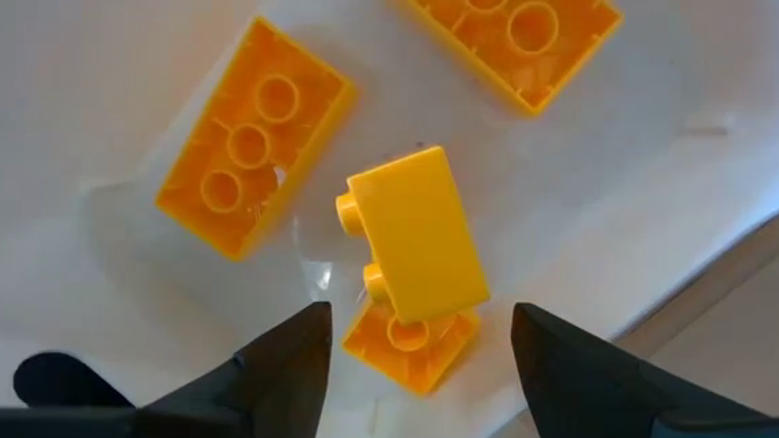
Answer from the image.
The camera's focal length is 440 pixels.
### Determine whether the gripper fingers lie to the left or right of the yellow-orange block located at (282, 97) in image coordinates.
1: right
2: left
1

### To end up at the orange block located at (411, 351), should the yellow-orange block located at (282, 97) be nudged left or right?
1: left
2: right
2

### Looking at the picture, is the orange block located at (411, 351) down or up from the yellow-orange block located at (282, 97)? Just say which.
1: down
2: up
1

